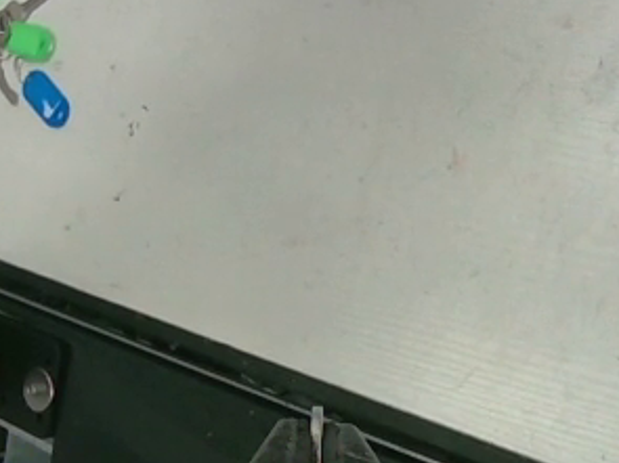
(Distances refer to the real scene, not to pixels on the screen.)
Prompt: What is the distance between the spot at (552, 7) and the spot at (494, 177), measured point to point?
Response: approx. 3 inches

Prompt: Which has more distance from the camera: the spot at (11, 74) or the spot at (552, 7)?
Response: the spot at (11, 74)

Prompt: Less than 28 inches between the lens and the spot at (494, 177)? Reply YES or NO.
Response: YES

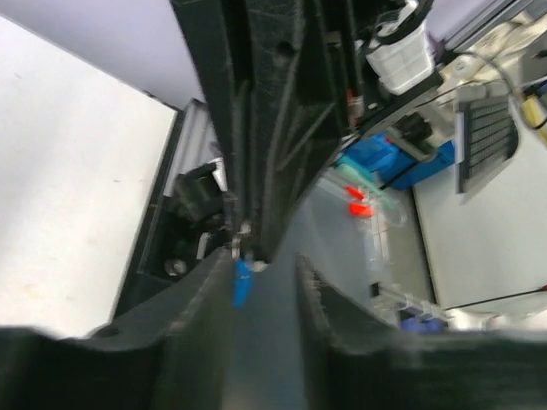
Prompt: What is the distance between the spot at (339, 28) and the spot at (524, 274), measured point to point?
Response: approx. 93 inches

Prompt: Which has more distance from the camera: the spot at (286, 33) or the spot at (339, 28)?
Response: the spot at (339, 28)

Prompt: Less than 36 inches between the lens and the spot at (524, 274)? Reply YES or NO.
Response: NO

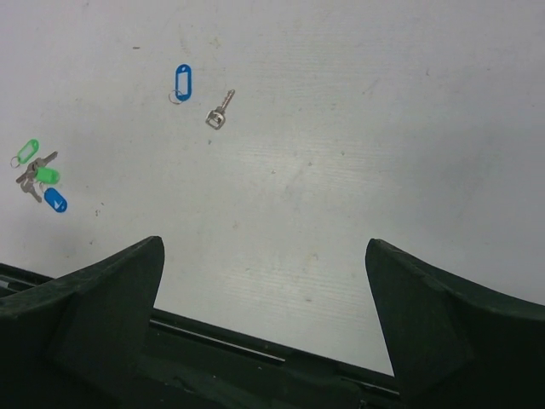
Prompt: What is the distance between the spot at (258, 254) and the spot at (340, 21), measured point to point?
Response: approx. 11 inches

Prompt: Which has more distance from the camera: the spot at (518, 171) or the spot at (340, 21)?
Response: the spot at (340, 21)

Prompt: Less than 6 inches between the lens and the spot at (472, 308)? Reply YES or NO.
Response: YES

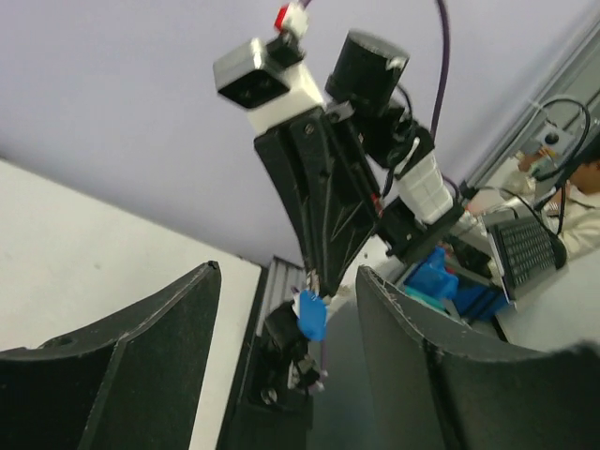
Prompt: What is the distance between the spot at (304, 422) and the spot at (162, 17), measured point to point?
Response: approx. 31 inches

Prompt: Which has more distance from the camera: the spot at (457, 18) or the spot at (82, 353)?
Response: the spot at (457, 18)

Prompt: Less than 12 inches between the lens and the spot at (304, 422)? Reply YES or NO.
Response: NO

